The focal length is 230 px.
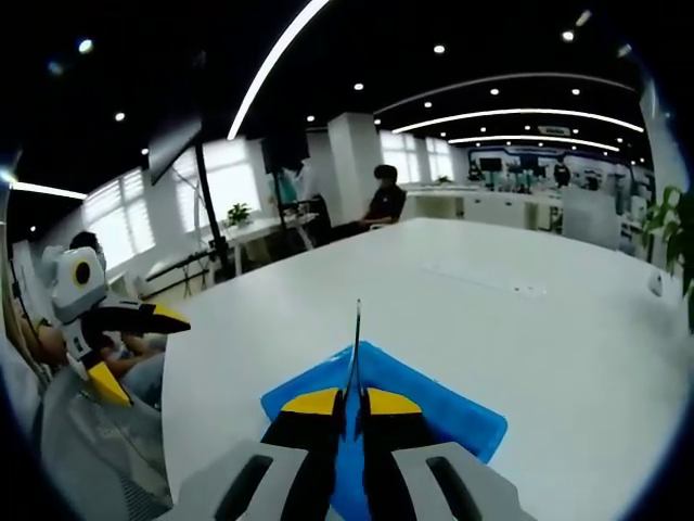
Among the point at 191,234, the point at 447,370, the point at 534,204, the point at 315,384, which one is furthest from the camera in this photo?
the point at 191,234

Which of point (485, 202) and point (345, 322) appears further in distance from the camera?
point (485, 202)

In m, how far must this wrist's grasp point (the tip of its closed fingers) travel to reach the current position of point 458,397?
0.084

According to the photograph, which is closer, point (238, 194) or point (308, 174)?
point (308, 174)

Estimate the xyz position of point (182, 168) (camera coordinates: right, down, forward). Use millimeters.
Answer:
(-2830, -1856, 2778)

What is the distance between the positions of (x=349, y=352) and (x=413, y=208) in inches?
126.14

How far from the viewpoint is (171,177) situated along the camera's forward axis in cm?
271.3

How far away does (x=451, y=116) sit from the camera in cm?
345.0

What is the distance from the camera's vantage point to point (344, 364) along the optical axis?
0.722ft

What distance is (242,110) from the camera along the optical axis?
87.14 inches

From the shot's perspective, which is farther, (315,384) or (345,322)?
(345,322)

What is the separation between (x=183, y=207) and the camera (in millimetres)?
2966

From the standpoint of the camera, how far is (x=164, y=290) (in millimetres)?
3065

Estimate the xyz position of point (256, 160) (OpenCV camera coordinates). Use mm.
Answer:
(-1680, -2124, 3476)

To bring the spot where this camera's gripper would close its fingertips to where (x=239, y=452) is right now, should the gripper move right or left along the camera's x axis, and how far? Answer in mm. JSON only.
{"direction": "left", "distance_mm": 36}

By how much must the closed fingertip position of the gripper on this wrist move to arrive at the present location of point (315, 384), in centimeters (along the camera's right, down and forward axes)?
(-3.8, 4.0, 7.6)

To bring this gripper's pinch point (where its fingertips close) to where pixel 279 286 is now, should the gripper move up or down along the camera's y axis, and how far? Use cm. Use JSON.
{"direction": "up", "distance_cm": 4.3}

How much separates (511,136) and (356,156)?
3930mm

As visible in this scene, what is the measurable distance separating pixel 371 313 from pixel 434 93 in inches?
162.79

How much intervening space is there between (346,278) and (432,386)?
0.390 meters

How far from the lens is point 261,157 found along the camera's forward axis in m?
3.512

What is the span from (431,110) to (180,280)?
5.724m

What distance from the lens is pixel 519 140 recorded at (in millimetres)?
3557

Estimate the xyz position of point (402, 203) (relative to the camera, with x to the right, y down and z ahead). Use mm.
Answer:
(481, -684, 1977)

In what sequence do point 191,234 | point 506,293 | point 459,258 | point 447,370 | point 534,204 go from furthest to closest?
point 191,234
point 534,204
point 459,258
point 506,293
point 447,370

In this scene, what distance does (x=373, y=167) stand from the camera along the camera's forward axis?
11.657 ft

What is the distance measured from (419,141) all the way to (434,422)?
6225 millimetres
